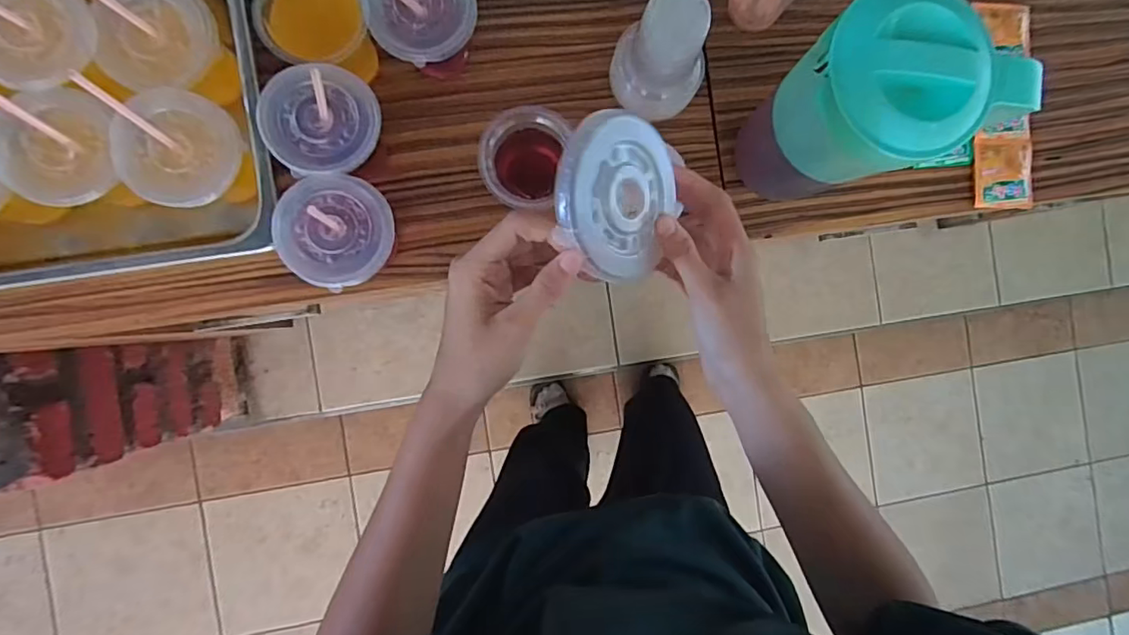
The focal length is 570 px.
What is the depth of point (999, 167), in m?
0.64
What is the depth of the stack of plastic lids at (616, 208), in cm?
31.4
